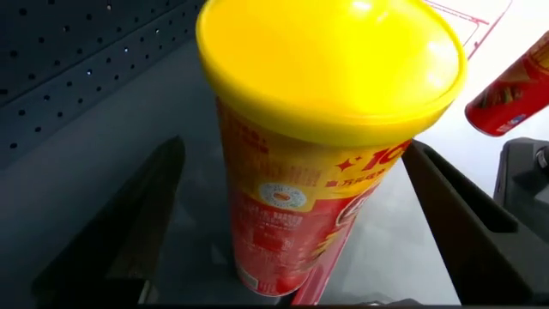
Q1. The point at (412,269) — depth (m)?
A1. 0.274

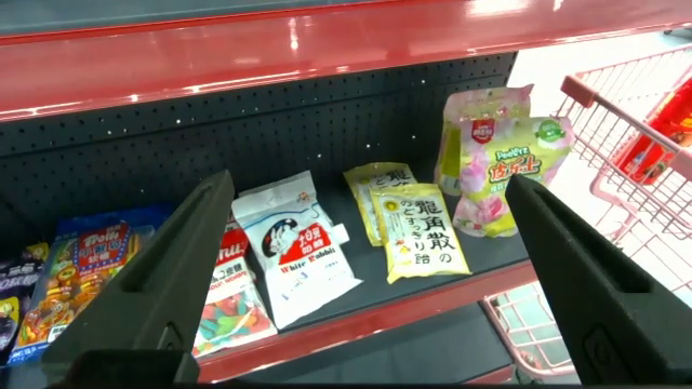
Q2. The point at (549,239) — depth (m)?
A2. 0.104

